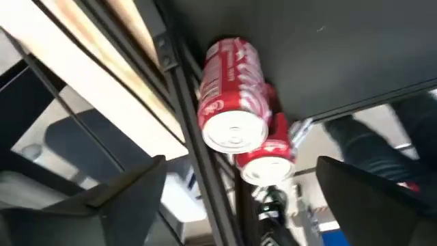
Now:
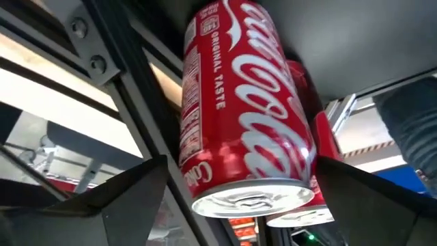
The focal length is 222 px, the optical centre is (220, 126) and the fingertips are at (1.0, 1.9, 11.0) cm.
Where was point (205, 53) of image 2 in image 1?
[224, 59]
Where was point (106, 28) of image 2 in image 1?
[174, 43]
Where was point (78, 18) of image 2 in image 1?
[161, 37]
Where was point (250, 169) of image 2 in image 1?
[241, 105]
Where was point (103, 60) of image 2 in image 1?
[169, 58]
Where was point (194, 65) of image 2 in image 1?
[216, 63]
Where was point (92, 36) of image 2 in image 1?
[167, 46]
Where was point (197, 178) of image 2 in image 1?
[214, 108]
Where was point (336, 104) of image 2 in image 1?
[298, 125]
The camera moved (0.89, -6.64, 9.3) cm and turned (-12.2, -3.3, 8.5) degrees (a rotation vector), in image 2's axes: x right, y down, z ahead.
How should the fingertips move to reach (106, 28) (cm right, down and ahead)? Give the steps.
Same point in image 1: (174, 43)
Lens distortion: small
Without the rotation = (174, 43) rotated by (12.2, 3.3, -8.5) degrees = (166, -7)
Disparity in x = 166 − 106 = 60 px
Pixels from centre = 166 − 220 = -54 px
Depth = (focal length × move right − pixels from centre × move ahead) / disparity = (222 × 0.89 − (-54) × 9.3) / 60 = (197.58 − (-502.2)) / 60 = 699.78 / 60 = 11.7 cm
Right of the camera = (x − centre x) × depth / focal length = (106 − 220) × 11.7 / 222 = -6.0 cm
Down from the camera = (y − centre y) × depth / focal length = (28 − 126) × 11.7 / 222 = -5.2 cm
From the fingertips = (right, down, depth) − fingertips = (-6.0, -5.2, 11.7) − (1.0, 1.9, 11.0) = (-7.0, -7.1, 0.7) cm
Is that point where the fingertips would close? no
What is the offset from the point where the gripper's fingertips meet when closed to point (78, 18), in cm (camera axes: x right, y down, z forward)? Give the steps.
Same point in image 1: (161, 37)
Lens distortion: small
Without the rotation = (161, 37) rotated by (12.2, 3.3, -8.5) degrees = (151, -11)
Disparity in x = 151 − 78 = 73 px
Pixels from centre = 151 − 220 = -69 px
Depth = (focal length × move right − pixels from centre × move ahead) / disparity = (222 × 0.89 − (-69) × 9.3) / 73 = (197.58 − (-641.7)) / 73 = 839.28 / 73 = 11.5 cm
Right of the camera = (x − centre x) × depth / focal length = (78 − 220) × 11.5 / 222 = -7.4 cm
Down from the camera = (y − centre y) × depth / focal length = (18 − 126) × 11.5 / 222 = -5.6 cm
From the fingertips = (right, down, depth) − fingertips = (-7.4, -5.6, 11.5) − (1.0, 1.9, 11.0) = (-8.4, -7.5, 0.5) cm
Is that point where the fingertips would close? no
